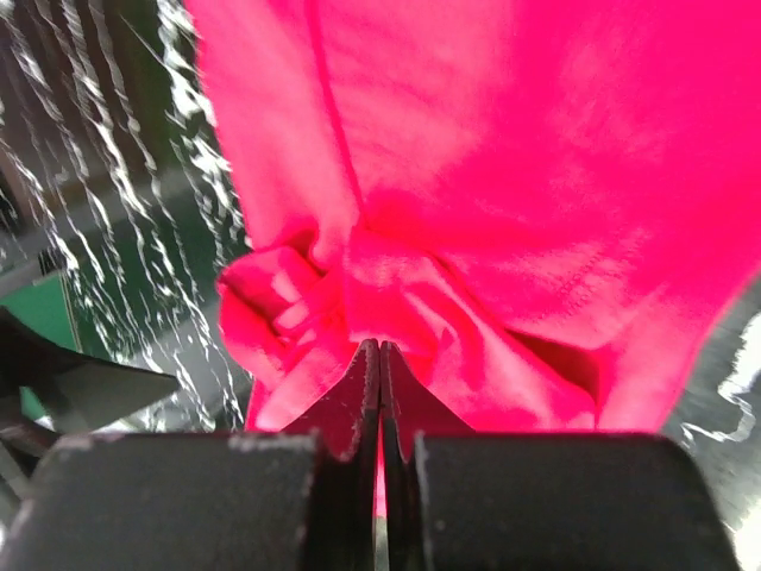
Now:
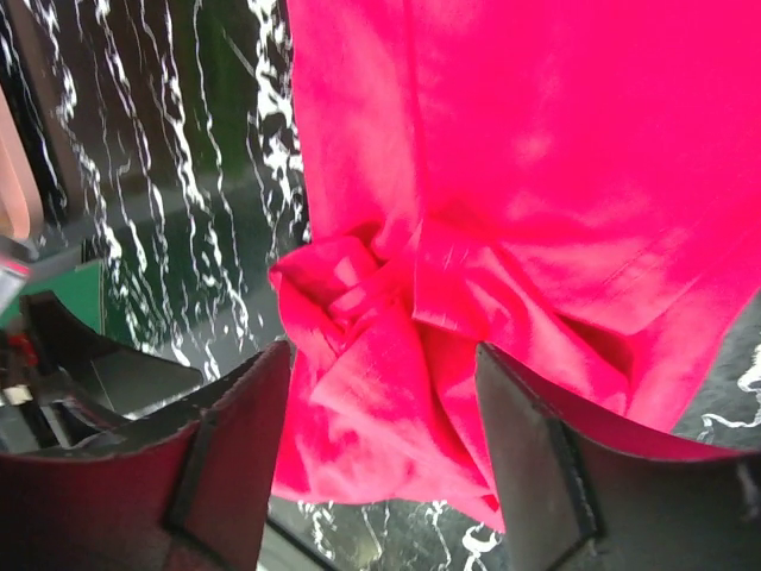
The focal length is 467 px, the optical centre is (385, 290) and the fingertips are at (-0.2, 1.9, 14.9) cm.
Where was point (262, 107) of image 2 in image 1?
[181, 105]
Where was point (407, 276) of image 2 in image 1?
[341, 292]
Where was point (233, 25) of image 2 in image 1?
[134, 12]
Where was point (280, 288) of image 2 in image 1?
[222, 303]
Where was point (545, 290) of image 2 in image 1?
[493, 304]
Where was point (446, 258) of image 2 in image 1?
[380, 272]
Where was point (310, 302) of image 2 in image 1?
[256, 317]
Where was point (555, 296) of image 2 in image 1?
[505, 311]
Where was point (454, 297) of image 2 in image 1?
[395, 315]
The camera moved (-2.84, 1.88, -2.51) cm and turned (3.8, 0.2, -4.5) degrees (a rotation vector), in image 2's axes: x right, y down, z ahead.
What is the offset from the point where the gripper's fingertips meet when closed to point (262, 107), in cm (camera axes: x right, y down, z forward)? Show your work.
Match in image 1: (181, 105)
Lens distortion: small
Without the rotation = (181, 105) rotated by (-3.8, -0.2, 4.5) degrees = (198, 125)
Disparity in x = 198 - 262 = -64 px
Pixels from centre = 198 - 385 = -187 px
Depth = (focal length * move right - pixels from centre * move ahead) / disparity = (467 * (-2.84) - (-187) * (-2.51)) / (-64) = (-1326.28 - 469.37) / (-64) = -1795.65 / (-64) = 28.1 cm
Right of the camera = (x - centre x) * depth / focal length = (262 - 385) * 28.1 / 467 = -7.4 cm
Down from the camera = (y - centre y) * depth / focal length = (107 - 290) * 28.1 / 467 = -11.0 cm
Offset = (right, down, depth) - fingertips = (-7.4, -11.0, 28.1) - (-0.2, 1.9, 14.9) = (-7.2, -12.9, 13.2) cm
Between the fingers? no
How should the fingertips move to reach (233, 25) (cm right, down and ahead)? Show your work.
Match in image 1: (134, 12)
Lens distortion: small
Without the rotation = (134, 12) rotated by (-3.8, -0.2, 4.5) degrees = (162, 34)
Disparity in x = 162 - 233 = -71 px
Pixels from centre = 162 - 385 = -223 px
Depth = (focal length * move right - pixels from centre * move ahead) / disparity = (467 * (-2.84) - (-223) * (-2.51)) / (-71) = (-1326.28 - 559.73) / (-71) = -1886.01 / (-71) = 26.6 cm
Right of the camera ~ -8.8 cm
Down from the camera ~ -15.3 cm
Offset = (right, down, depth) - fingertips = (-8.8, -15.3, 26.6) - (-0.2, 1.9, 14.9) = (-8.6, -17.2, 11.7) cm
Between the fingers? no
